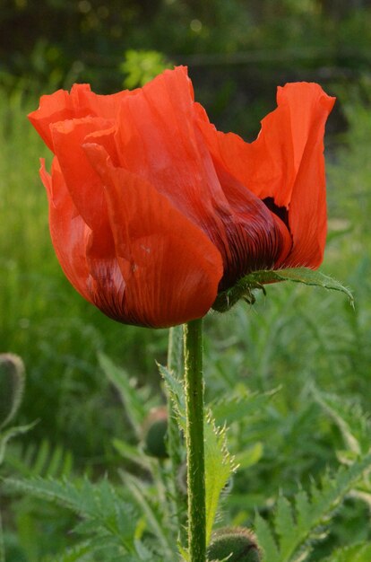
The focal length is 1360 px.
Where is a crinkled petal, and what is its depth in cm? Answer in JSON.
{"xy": [194, 175], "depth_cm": 43.6}
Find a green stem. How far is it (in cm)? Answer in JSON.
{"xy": [194, 440], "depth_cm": 42.9}
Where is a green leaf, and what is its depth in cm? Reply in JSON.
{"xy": [275, 276], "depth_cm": 42.2}
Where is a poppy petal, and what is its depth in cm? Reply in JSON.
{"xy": [284, 163], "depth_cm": 45.3}
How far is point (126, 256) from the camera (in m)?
0.426
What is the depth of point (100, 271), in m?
0.438
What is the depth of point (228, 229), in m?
0.443
